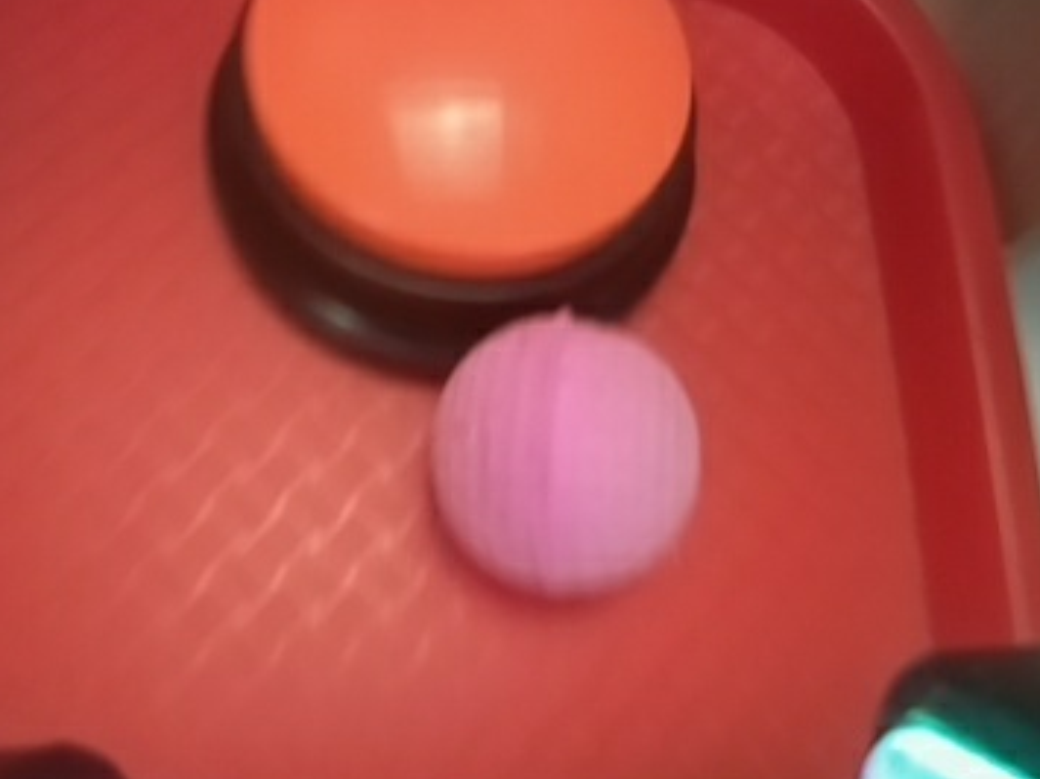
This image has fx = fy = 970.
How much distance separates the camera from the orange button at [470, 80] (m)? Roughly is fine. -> 0.14 m
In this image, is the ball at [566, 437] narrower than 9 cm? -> yes
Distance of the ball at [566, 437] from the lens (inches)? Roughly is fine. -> 5 in
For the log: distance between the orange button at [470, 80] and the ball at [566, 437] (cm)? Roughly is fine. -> 6 cm
